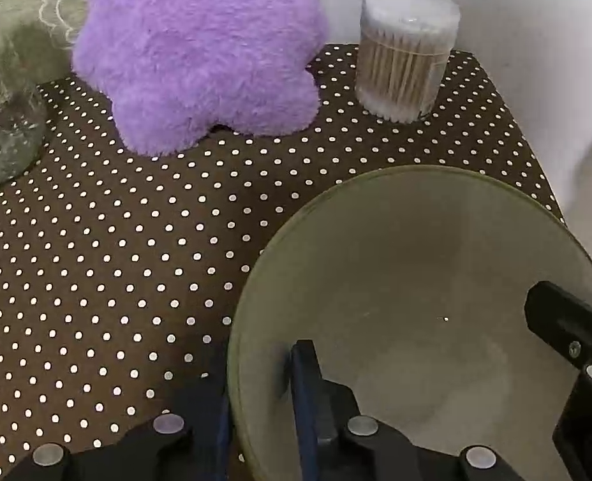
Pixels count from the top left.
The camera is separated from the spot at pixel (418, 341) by 14.5 cm.
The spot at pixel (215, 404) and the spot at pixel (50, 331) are 13.0 cm apart.
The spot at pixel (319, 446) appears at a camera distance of 7.3 cm.
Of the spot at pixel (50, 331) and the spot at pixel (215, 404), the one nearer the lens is the spot at pixel (215, 404).
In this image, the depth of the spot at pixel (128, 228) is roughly 19.3 cm.
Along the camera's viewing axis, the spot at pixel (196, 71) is 17.1 cm out.
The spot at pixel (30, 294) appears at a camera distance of 17.3 cm.
